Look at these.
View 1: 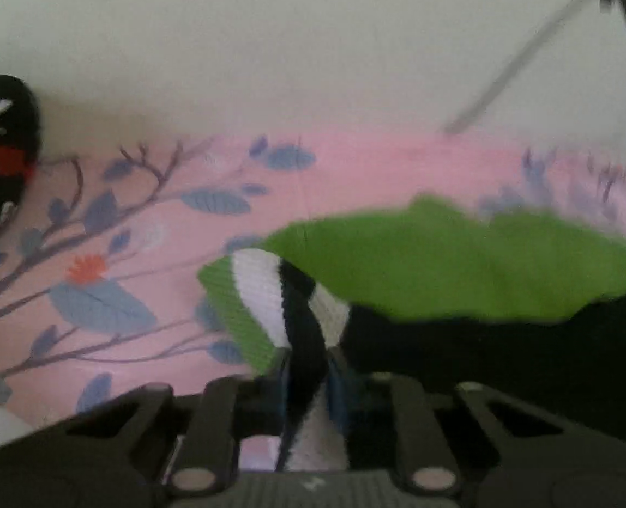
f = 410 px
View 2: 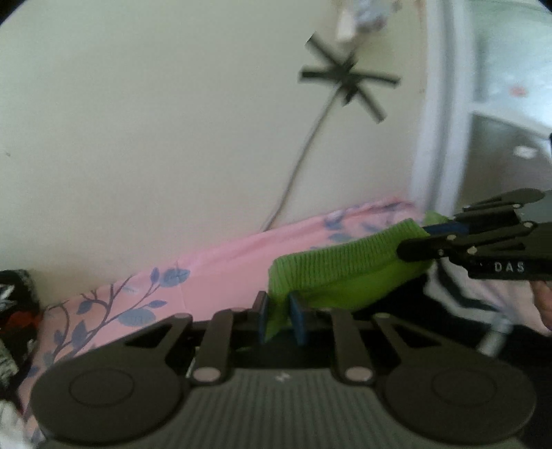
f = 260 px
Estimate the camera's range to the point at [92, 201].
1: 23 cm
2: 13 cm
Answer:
1
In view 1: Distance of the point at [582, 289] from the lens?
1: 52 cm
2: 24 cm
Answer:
2
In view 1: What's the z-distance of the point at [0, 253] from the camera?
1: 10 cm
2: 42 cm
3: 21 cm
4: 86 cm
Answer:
3
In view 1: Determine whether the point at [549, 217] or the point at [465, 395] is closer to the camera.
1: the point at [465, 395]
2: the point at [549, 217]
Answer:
1
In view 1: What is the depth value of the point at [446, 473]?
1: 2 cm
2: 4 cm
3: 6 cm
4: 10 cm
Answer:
3
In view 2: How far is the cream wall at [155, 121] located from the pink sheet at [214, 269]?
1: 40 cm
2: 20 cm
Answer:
2
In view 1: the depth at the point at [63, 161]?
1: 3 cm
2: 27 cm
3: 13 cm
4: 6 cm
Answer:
2
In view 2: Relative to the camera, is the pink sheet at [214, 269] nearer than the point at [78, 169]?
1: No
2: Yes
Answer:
1
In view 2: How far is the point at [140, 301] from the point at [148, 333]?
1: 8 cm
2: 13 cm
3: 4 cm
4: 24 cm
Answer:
4
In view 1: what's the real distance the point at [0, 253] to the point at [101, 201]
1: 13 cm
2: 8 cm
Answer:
2
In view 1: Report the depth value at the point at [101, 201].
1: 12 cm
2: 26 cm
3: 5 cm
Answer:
2
